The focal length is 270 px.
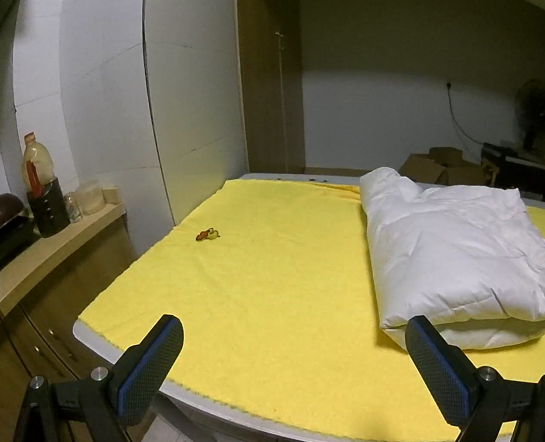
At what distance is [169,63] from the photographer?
56.7cm

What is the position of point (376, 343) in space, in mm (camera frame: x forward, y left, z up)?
(314, -139, -167)

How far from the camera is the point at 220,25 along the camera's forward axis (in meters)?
0.726

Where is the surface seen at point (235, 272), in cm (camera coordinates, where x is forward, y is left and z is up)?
(48.8, 7.0, -9.6)

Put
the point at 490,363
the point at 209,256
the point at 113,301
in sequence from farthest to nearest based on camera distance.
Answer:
the point at 209,256
the point at 113,301
the point at 490,363

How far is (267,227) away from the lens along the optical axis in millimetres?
631

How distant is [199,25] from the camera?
627 millimetres

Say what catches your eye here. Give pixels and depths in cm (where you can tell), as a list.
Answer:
- white padded garment (460, 252): 26.9 cm
- wooden counter (40, 252)
- bottle (35, 165)
- yellow cloth (278, 276): 46.7 cm

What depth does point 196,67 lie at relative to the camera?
0.676 metres

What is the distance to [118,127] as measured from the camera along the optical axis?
591 mm

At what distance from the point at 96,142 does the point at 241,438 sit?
3.823 feet

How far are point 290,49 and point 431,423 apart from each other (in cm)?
186.5

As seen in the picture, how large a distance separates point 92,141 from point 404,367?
0.918 meters

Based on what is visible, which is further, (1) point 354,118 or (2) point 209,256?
(1) point 354,118

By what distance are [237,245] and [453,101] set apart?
1907 millimetres

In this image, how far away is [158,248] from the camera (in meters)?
0.597

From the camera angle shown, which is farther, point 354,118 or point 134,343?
point 354,118

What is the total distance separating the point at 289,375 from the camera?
11.42 inches
